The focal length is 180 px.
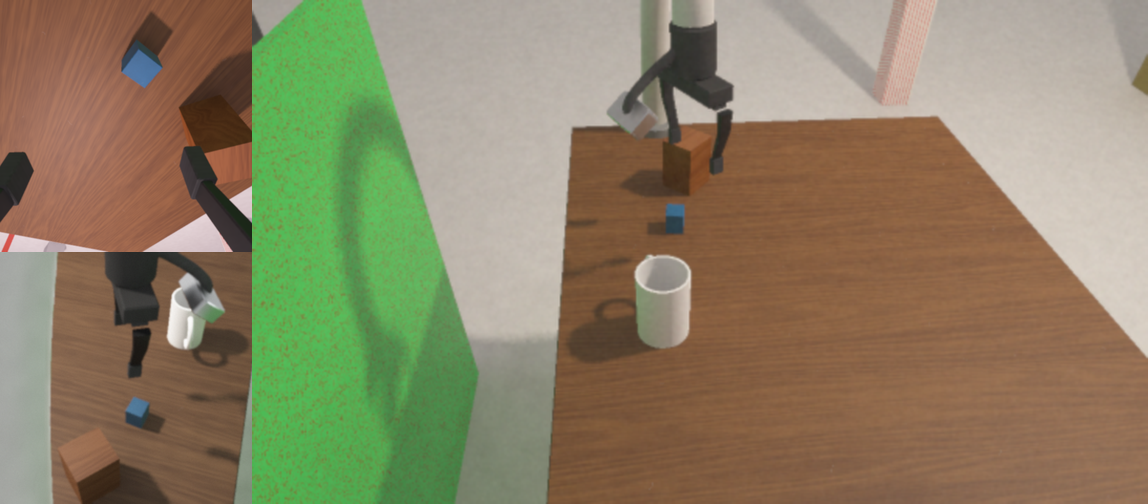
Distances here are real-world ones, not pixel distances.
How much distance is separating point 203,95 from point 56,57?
0.648 ft

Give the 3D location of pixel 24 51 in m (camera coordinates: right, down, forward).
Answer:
(-0.119, -0.088, 0.215)

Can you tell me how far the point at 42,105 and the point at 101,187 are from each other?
21.6 cm

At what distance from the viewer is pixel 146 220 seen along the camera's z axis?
1.591 feet

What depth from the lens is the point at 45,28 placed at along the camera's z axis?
0.656 feet

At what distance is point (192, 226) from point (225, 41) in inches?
99.66

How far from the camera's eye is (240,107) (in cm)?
26.9

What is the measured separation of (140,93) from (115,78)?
4.0 centimetres

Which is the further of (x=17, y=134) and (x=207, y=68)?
(x=17, y=134)

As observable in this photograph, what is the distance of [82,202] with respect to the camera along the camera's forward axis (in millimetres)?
426

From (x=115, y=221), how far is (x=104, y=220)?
0.092 ft

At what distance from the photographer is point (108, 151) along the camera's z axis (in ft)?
1.056

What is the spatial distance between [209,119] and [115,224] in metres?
0.409

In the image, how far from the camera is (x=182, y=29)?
204 mm

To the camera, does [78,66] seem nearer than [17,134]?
Yes

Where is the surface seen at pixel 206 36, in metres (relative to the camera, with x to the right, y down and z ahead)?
(0.090, -0.100, 0.209)

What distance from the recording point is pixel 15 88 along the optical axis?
0.801ft

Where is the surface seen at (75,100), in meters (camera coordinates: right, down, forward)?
(-0.071, -0.036, 0.256)

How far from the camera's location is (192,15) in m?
0.196

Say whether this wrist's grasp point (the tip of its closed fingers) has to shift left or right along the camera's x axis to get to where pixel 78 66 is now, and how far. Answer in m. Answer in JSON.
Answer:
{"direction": "left", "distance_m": 0.046}

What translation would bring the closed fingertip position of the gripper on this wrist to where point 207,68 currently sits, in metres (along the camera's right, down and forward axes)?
(0.114, -0.092, 0.119)

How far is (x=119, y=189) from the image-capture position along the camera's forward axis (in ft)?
1.294

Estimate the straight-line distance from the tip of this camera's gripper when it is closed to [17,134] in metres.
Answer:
0.244
